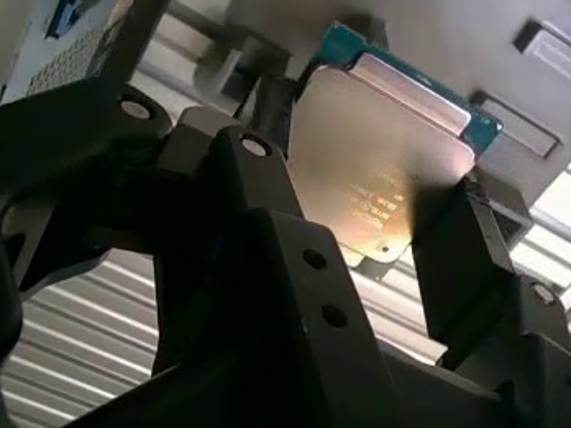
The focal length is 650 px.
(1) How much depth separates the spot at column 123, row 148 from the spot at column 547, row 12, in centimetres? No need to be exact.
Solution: 23
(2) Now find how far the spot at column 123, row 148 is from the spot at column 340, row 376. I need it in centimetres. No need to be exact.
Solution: 5
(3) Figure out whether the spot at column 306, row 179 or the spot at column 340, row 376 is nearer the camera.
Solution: spot at column 340, row 376
